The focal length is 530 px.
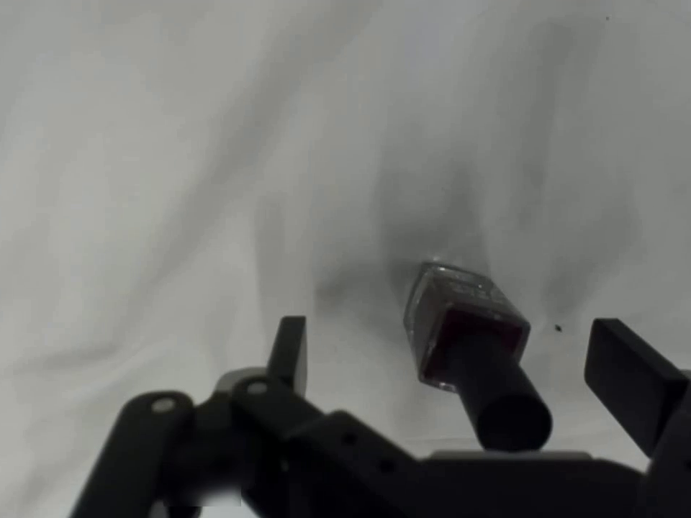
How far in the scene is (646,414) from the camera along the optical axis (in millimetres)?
129

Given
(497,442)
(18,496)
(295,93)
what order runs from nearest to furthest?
(497,442), (295,93), (18,496)

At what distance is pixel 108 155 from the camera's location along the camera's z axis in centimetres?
18.2

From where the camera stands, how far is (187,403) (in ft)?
0.36

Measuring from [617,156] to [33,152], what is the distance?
200mm

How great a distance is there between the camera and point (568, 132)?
0.585 ft

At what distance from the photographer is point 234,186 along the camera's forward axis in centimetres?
18.4

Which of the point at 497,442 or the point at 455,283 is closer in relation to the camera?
the point at 497,442

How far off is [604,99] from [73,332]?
0.21 meters

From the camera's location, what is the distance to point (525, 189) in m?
0.18

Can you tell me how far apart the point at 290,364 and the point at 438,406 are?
10.1 centimetres

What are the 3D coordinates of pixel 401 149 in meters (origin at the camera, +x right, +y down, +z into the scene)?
(0.019, -0.038, 0.180)

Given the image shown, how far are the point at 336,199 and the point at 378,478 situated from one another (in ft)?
0.39

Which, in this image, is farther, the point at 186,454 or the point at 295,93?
the point at 295,93

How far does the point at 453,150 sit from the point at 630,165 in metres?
0.06

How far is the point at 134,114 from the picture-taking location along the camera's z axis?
178 mm

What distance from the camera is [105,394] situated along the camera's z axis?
20.7 cm

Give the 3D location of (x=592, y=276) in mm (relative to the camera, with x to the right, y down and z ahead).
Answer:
(91, 6, 193)

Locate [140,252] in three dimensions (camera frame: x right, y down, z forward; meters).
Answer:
(-0.074, -0.002, 0.191)

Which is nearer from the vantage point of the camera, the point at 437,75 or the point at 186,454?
the point at 186,454

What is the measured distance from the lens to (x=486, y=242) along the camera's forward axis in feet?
0.62

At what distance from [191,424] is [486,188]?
0.411 feet

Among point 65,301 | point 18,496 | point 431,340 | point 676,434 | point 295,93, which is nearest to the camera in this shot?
point 676,434
